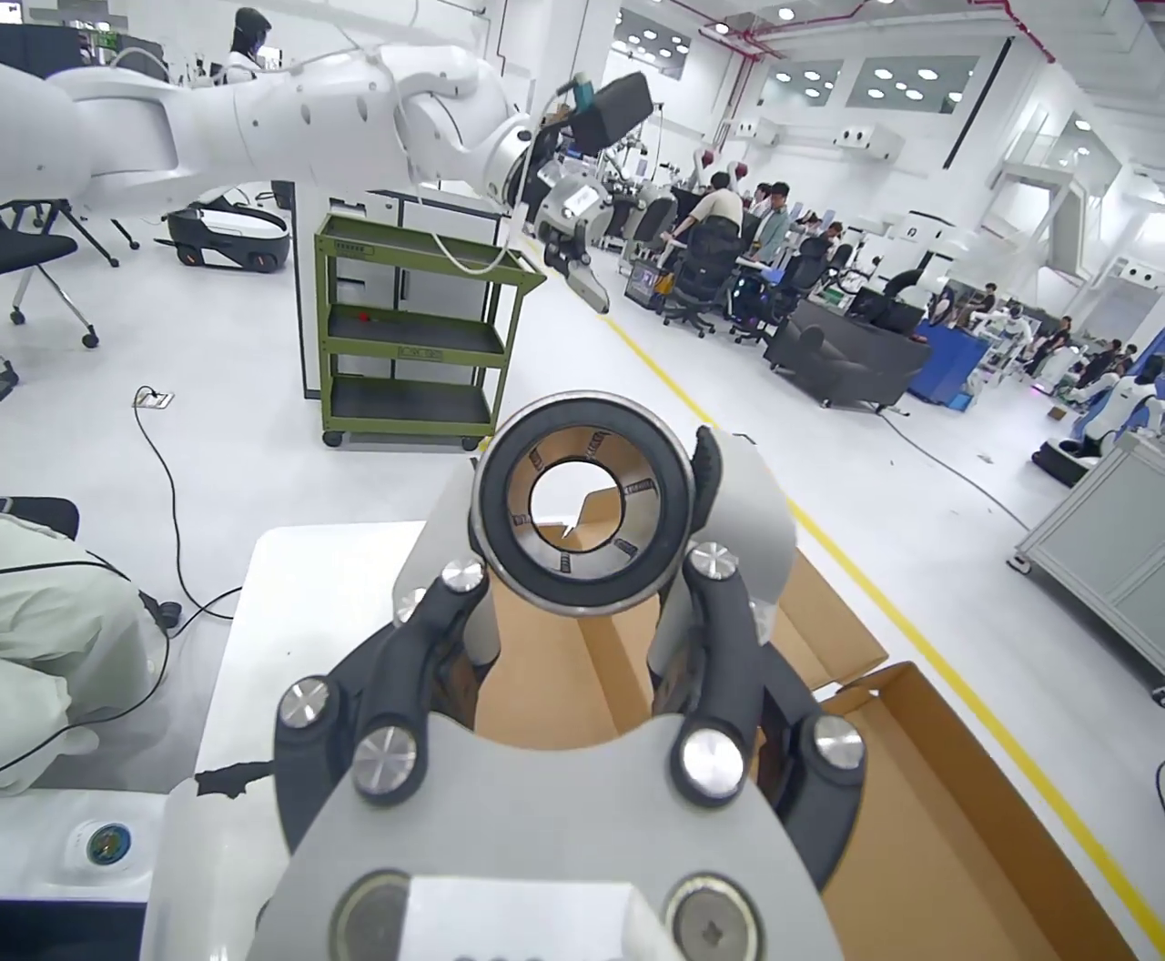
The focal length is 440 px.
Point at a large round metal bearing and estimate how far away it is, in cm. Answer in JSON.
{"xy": [608, 431], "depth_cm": 9.9}
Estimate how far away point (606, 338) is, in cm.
301.2
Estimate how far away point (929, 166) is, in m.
4.266
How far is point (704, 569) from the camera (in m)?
0.083
